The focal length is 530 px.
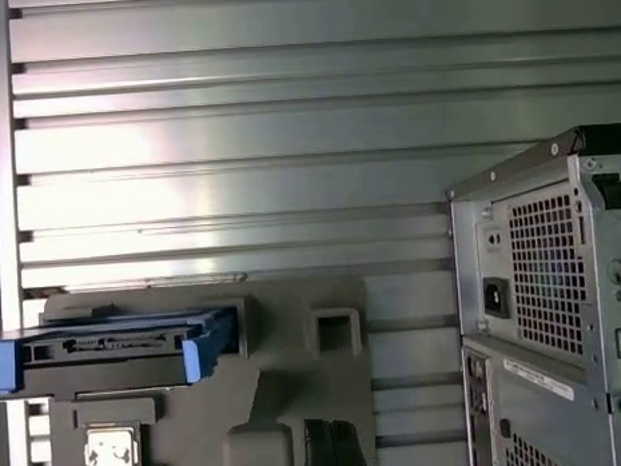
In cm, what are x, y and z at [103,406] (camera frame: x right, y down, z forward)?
(-13.6, 11.4, 34.0)

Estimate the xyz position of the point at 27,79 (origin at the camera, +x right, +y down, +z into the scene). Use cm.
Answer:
(-20.0, -10.9, 36.8)

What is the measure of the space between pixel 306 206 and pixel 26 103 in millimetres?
211

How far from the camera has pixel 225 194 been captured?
1.213ft

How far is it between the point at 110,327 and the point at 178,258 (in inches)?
4.62

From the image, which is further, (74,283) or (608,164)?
(74,283)

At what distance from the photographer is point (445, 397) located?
0.366 metres

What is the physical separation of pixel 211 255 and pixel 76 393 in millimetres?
169

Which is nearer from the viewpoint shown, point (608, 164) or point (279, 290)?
point (608, 164)

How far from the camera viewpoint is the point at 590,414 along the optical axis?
20.8cm

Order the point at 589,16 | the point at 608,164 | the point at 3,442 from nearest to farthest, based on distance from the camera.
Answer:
1. the point at 608,164
2. the point at 3,442
3. the point at 589,16

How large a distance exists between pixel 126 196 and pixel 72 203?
1.48 inches

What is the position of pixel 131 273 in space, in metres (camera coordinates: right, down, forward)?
(-0.124, 0.028, 0.364)

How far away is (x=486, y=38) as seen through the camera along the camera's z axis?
384 millimetres

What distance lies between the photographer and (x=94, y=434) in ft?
1.103

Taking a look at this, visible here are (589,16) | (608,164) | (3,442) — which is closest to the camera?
(608,164)

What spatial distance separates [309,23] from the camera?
37.9cm

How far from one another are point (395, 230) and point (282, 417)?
0.150 metres

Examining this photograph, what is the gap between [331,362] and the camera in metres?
0.360

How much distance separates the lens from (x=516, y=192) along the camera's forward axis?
29.4 centimetres

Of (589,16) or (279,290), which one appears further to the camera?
(589,16)

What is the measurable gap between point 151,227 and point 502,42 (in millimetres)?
284

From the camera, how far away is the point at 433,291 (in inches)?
14.61
